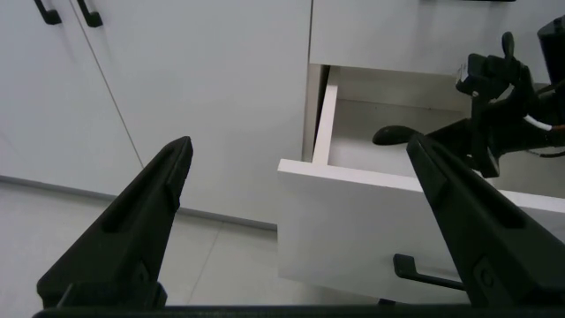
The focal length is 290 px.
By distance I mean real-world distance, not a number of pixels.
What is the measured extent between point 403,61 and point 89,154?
0.69 m

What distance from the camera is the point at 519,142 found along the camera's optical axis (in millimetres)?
313

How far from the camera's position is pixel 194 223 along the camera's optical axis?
827 millimetres

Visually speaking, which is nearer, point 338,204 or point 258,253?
point 338,204

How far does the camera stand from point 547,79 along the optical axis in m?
0.40

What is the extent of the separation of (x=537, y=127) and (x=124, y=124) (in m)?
0.66

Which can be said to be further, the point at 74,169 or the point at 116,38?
the point at 74,169

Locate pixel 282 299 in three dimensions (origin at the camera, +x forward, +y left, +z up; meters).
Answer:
(0.701, -0.009, -0.327)

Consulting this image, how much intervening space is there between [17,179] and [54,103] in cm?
49.3

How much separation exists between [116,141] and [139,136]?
68 millimetres

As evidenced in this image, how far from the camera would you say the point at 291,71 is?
0.46 m

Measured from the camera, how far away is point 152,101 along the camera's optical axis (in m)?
0.55

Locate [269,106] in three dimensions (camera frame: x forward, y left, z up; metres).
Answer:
(0.508, 0.017, 0.100)

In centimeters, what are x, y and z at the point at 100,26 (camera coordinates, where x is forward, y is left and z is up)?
(46.8, 28.8, 22.2)

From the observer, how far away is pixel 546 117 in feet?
0.95

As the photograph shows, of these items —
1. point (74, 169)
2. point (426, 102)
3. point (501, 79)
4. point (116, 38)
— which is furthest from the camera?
point (74, 169)

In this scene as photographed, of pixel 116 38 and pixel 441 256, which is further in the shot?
pixel 116 38

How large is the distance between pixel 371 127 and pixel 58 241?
86.6cm

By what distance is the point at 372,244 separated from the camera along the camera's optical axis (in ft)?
1.08

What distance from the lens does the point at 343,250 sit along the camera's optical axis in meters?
0.35

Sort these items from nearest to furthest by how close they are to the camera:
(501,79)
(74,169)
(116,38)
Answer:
(501,79) < (116,38) < (74,169)

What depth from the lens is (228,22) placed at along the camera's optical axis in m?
0.43

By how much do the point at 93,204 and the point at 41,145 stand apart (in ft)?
0.78
